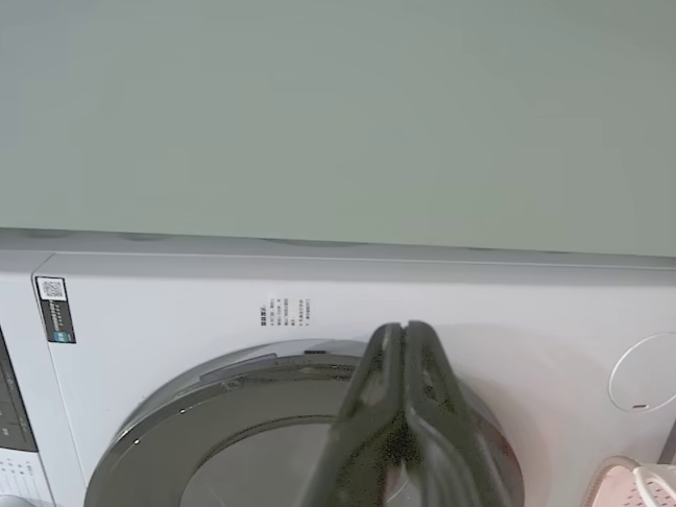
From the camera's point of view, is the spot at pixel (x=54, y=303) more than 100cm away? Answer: no
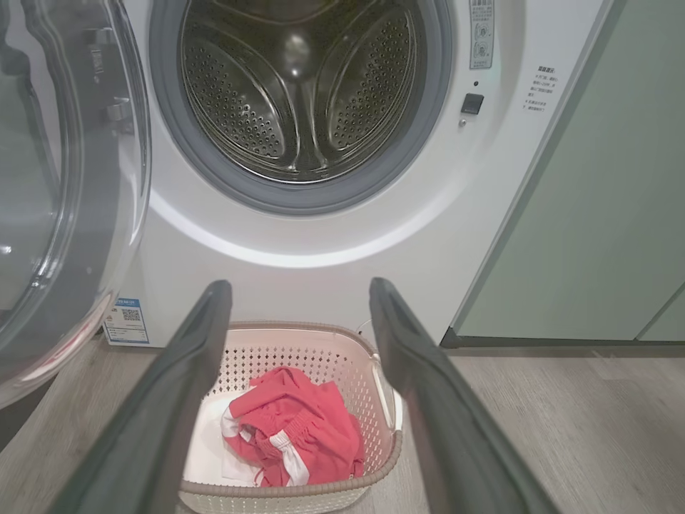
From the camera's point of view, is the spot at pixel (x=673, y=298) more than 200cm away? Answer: no
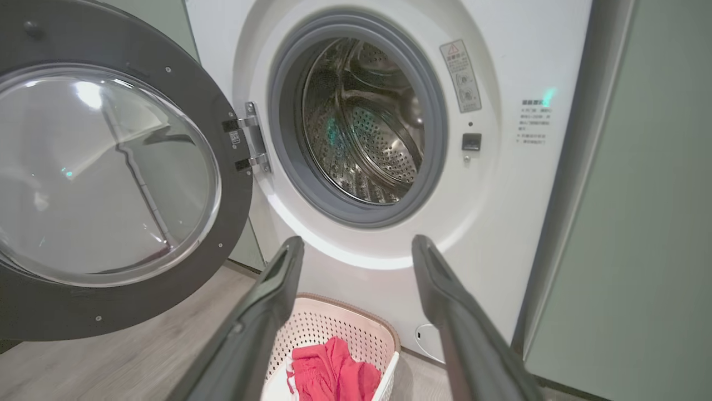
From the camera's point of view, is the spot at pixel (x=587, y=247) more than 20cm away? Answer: yes
